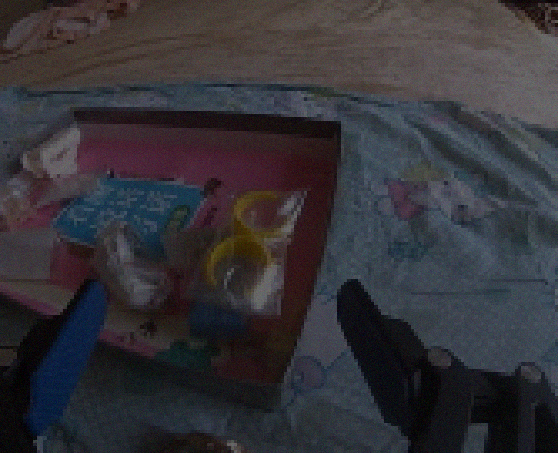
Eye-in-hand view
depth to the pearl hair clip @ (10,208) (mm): 235
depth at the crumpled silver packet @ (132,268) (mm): 193
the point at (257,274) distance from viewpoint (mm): 185
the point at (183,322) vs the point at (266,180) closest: point at (183,322)
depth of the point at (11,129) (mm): 396
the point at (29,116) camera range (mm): 423
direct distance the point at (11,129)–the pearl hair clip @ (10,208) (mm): 261
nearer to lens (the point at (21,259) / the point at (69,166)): point at (21,259)
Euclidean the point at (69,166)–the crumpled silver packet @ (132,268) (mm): 187
